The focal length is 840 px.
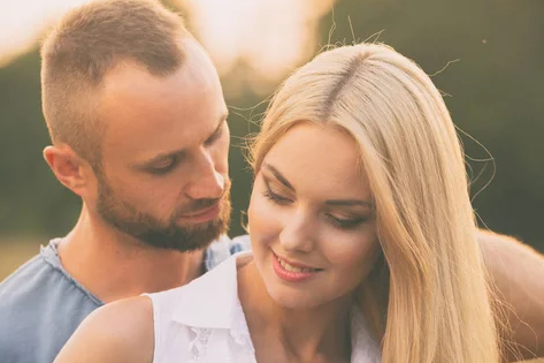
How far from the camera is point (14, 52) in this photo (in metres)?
14.8

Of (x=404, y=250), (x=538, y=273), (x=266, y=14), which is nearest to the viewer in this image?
(x=404, y=250)

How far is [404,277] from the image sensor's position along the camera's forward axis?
243cm

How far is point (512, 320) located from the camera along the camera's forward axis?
2.96 m

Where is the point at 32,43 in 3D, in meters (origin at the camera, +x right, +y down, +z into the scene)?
(-3.94, -2.27, 13.89)

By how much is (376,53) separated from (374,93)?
0.18 m

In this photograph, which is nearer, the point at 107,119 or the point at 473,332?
the point at 473,332

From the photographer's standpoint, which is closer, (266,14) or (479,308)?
(479,308)

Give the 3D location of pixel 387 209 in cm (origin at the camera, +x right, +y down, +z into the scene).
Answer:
(31, 7, 223)

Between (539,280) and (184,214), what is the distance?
4.33ft

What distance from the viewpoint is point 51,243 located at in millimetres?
3391

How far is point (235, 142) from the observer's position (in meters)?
13.4

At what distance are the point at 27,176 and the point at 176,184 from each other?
1387cm

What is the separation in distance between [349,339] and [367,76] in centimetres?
86

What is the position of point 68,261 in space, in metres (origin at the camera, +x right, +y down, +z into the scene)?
(-0.80, 0.31, 3.32)

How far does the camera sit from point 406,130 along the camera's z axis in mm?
2301

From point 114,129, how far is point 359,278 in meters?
1.22

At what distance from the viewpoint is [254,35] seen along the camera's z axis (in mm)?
13447

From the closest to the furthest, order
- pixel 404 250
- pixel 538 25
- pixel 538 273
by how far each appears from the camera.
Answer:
pixel 404 250
pixel 538 273
pixel 538 25

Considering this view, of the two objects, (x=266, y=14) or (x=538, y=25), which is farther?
(x=538, y=25)

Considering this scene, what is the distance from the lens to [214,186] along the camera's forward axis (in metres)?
3.16

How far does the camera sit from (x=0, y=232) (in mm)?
16136

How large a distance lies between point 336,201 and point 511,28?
15.2m
